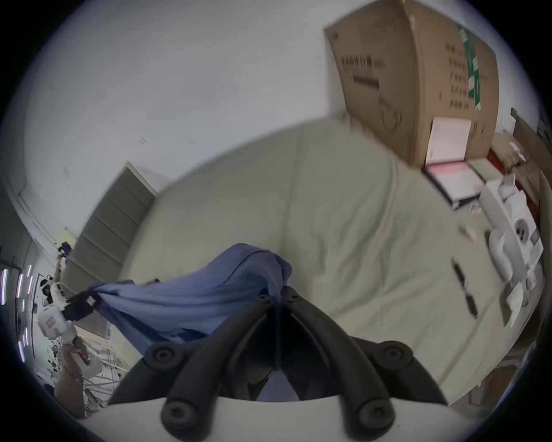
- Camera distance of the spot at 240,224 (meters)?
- It's 0.563 m away.
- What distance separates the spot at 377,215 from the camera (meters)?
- It's 0.371 m away.
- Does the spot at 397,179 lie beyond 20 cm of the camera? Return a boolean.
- True
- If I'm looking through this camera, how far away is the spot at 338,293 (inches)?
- Roughly 11.8 in.
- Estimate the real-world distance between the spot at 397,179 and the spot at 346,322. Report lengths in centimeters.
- Somewhere around 43.6 cm.
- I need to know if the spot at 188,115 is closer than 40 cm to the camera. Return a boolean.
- False
